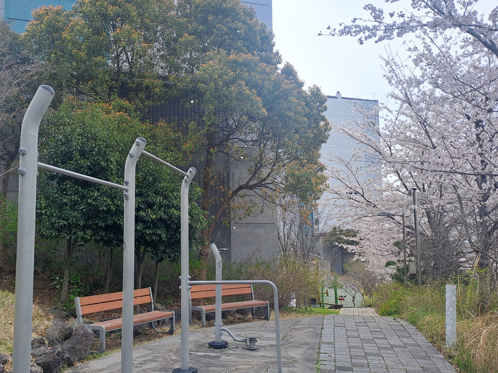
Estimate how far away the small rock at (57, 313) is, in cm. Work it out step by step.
Edges: (47, 311), (68, 315)
True size ≈ 36.3 cm
Size in the image = √((68 - 47)² + (315 - 311)²) = 21 px
Focal length ≈ 450 px
Distance = focal length · true size / size in the image = 450 · 36.3 / 21 = 777.9 cm
